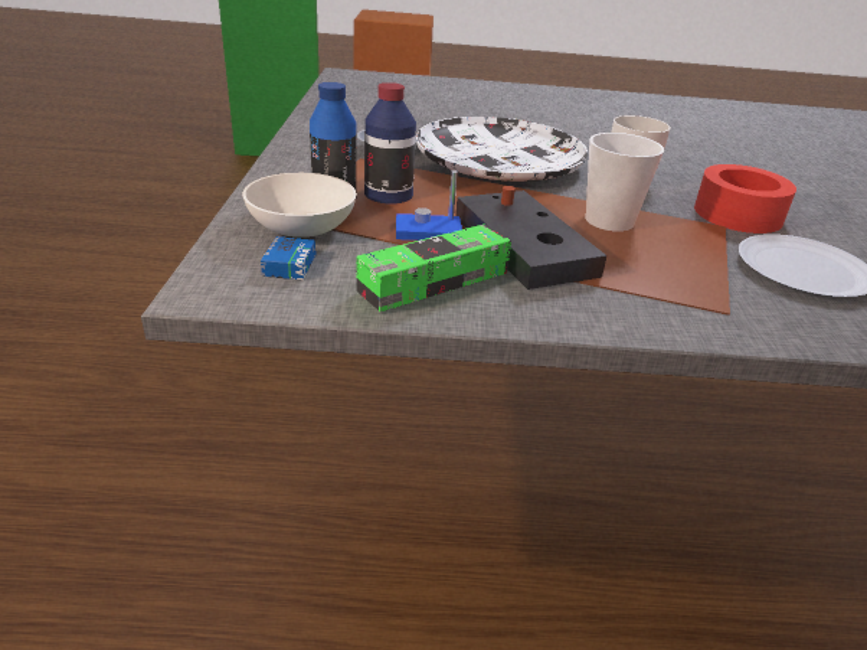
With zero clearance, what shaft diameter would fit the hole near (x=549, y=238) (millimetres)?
29

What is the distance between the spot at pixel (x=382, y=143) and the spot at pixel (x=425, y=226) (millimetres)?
119

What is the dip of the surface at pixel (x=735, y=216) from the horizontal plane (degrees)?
90

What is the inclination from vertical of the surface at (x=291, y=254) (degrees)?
90

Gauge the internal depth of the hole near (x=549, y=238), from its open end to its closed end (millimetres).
10

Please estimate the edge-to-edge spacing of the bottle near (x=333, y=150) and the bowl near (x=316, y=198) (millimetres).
8

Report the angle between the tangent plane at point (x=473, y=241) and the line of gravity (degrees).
89

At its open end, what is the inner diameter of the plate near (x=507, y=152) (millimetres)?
245

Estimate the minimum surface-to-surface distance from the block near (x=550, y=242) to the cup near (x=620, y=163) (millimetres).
60

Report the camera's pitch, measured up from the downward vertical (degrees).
57

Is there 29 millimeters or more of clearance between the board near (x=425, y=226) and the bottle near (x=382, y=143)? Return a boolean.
True

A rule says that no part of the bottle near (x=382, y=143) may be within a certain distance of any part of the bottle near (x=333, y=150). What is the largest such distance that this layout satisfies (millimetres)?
11

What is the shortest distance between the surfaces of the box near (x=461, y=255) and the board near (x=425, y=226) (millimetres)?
38

